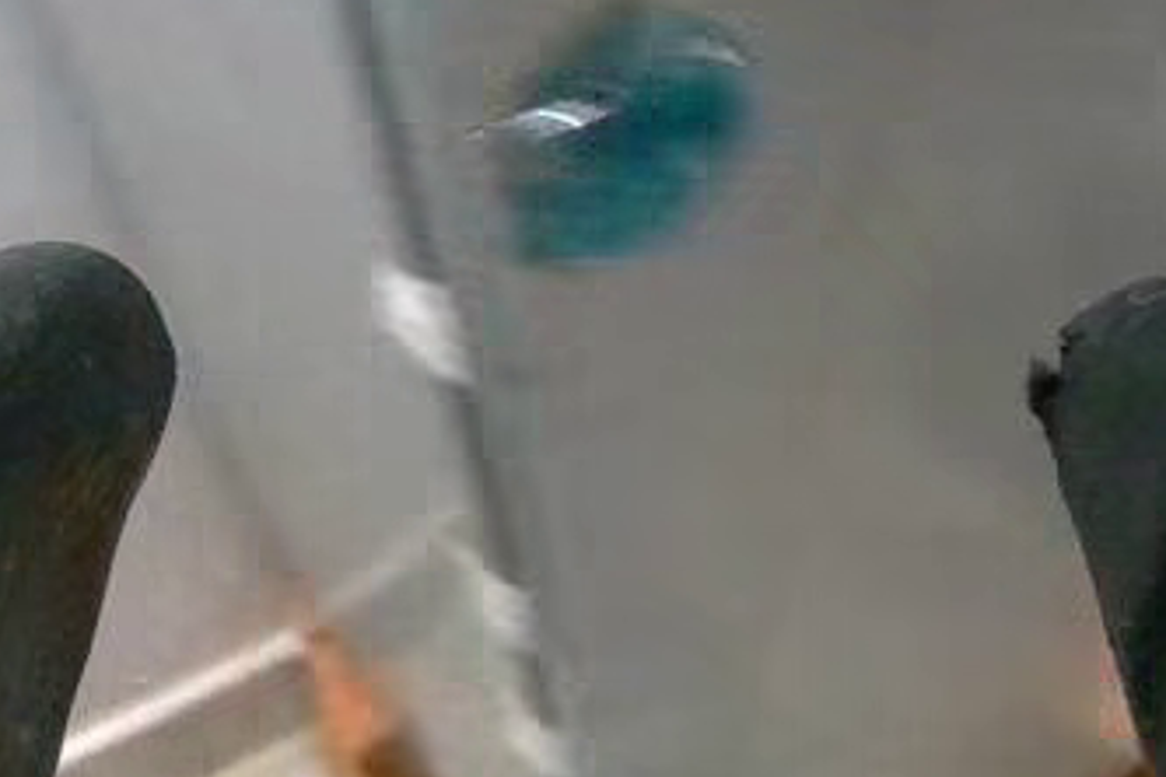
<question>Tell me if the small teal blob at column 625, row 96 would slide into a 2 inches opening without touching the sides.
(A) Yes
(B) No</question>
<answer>B</answer>
